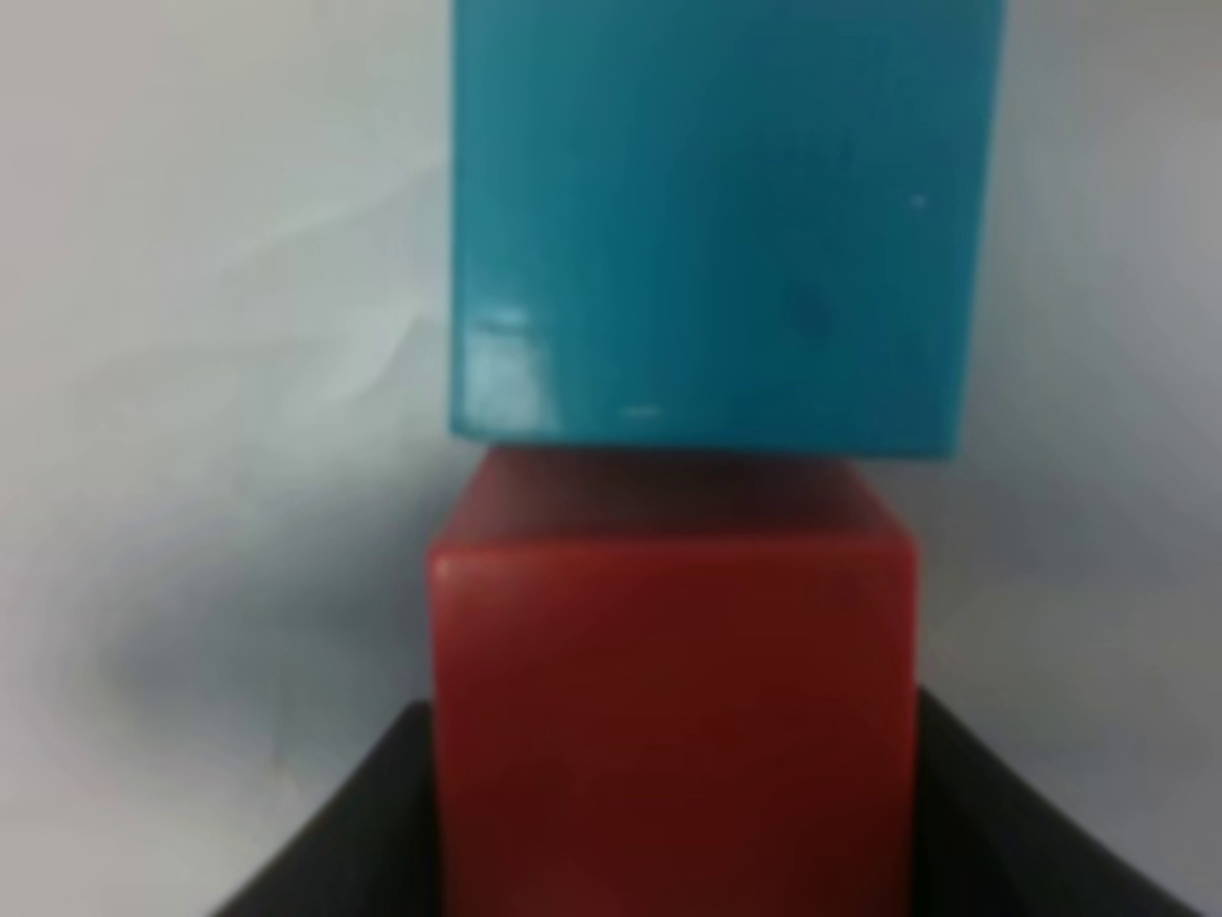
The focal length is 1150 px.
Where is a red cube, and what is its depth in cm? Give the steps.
Position in the image: (669, 709)
Edge pixels: (438, 682), (913, 682)
Size in the image = 913 - 438 = 475 px
Physical size ~ 3.8 cm
Depth = focal length * physical size / size in the image = 1150 * 3.8 / 475 = 9.2 cm
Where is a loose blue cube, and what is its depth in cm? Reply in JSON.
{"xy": [726, 218], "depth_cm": 8.6}
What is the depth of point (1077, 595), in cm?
12.5
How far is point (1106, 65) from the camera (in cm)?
11.5
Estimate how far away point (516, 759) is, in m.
0.094
